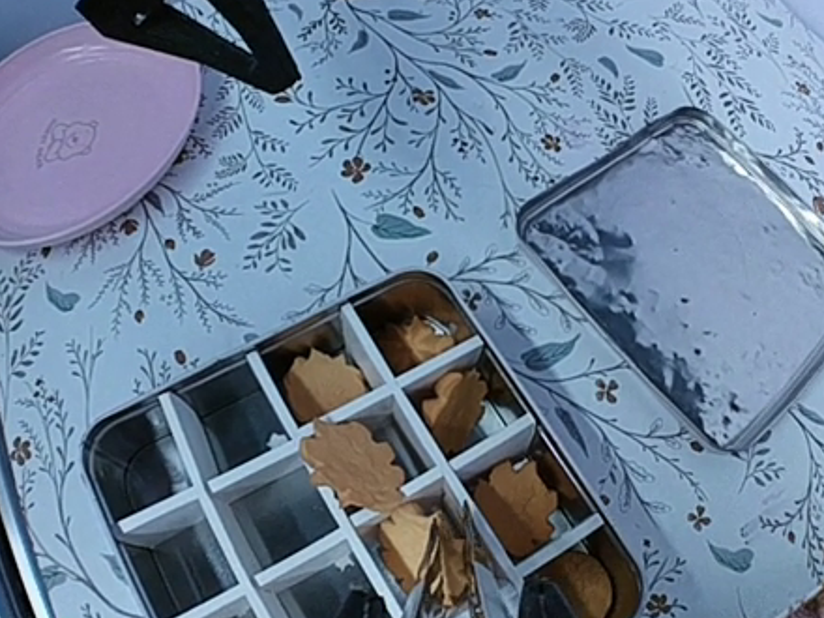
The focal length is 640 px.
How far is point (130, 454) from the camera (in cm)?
25.5
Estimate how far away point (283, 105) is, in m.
0.403
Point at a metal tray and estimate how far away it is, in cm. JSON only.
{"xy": [703, 268], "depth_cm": 36.0}
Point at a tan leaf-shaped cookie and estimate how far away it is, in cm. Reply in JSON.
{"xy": [351, 463], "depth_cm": 24.0}
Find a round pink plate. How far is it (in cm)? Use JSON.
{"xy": [72, 128], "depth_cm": 37.6}
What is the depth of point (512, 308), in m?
0.343
